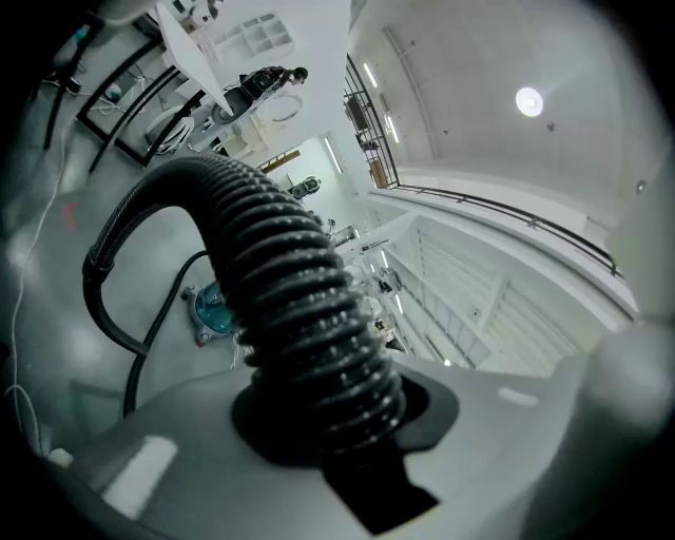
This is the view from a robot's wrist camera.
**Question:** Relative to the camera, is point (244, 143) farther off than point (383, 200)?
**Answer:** No

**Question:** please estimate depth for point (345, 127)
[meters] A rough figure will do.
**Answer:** 3.5

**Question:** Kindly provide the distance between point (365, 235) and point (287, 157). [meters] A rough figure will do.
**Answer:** 3.0

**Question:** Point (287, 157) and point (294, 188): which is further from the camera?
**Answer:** point (294, 188)

